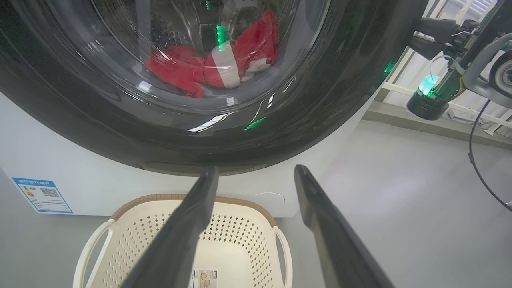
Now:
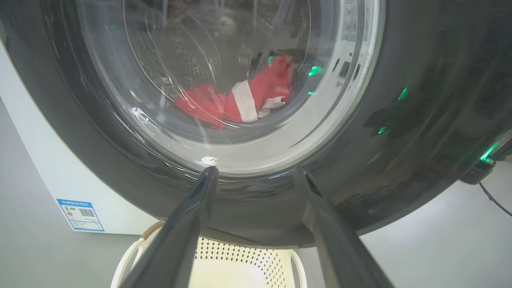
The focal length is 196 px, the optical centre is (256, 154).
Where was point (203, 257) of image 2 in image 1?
hidden
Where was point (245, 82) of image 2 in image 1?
[227, 45]
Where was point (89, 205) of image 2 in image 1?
[51, 183]
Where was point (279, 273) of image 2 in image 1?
[263, 251]
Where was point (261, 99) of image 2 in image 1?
[245, 62]
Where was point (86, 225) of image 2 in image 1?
[51, 206]
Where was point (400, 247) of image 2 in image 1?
[380, 224]
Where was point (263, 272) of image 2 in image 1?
[247, 251]
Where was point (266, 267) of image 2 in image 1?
[250, 245]
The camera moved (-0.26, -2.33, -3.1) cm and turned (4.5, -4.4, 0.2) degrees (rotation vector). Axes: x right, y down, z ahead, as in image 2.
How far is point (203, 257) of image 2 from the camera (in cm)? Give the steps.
Match in image 1: hidden, so can't triangulate
Depth ≈ 48.3 cm
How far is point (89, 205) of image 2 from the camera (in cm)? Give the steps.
Match in image 1: (51, 183)
Lens distortion: too large to triangulate
Depth ≈ 40.5 cm
